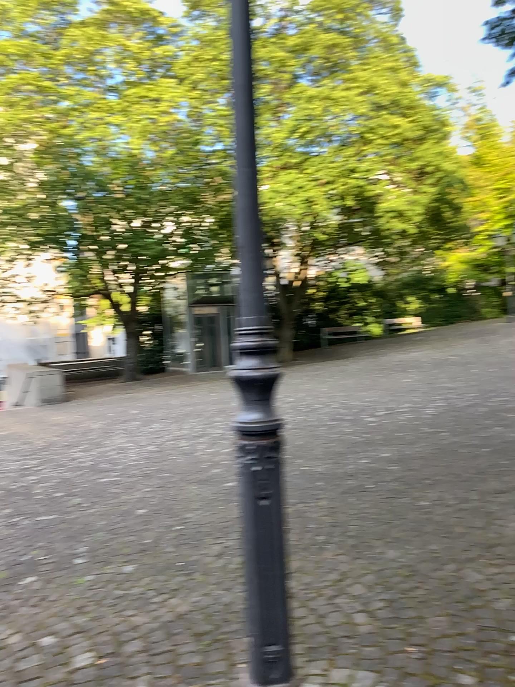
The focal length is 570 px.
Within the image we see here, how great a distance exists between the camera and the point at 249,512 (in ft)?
13.9

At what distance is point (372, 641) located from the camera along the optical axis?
2361 millimetres

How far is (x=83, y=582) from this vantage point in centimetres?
330

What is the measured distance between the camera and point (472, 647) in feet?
7.38

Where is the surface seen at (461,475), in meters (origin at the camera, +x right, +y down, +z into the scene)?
(1.57, 1.07, 4.37)

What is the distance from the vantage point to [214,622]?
8.65ft

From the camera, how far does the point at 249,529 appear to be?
12.7ft

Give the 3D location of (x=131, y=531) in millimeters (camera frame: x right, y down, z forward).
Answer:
(-877, 1370, 4000)

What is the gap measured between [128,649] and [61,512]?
7.21ft

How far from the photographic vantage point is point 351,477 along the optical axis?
4645 mm

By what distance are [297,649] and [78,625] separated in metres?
1.17

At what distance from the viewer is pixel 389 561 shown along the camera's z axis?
10.3ft

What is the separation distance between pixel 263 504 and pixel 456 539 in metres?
1.58

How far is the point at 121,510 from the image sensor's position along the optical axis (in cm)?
448

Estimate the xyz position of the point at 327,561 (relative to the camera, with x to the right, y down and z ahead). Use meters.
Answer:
(0.40, 1.26, 3.20)
